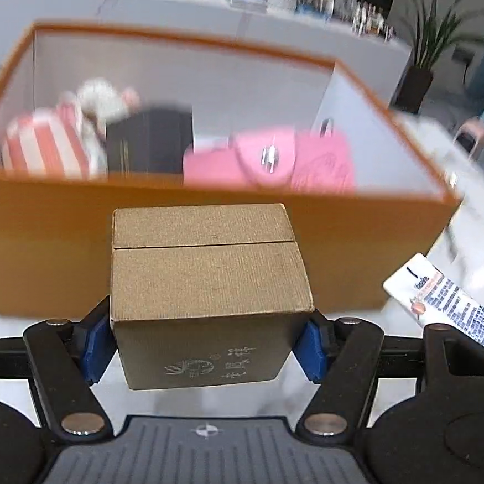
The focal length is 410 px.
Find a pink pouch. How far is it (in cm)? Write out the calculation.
Location: (287, 159)
Endpoints: (184, 155), (351, 161)
Span in the image = sqrt((351 - 184)^2 + (161 - 155)^2) = 167 px
True span ≈ 9.9 cm
Distance = focal length * true span / span in the image = 410 * 9.9 / 167 = 24.3 cm
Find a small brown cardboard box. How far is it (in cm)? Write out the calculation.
Location: (211, 293)
Endpoints: (110, 300), (310, 292)
Span in the image = sqrt((310 - 110)^2 + (300 - 292)^2) = 200 px
True span ≈ 5.5 cm
Distance = focal length * true span / span in the image = 410 * 5.5 / 200 = 11.3 cm
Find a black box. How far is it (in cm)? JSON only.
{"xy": [152, 139], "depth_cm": 24.0}
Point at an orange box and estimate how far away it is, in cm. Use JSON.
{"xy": [36, 236], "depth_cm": 18.9}
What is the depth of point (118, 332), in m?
0.107
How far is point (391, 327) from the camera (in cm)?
28.8
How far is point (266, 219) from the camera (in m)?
0.128
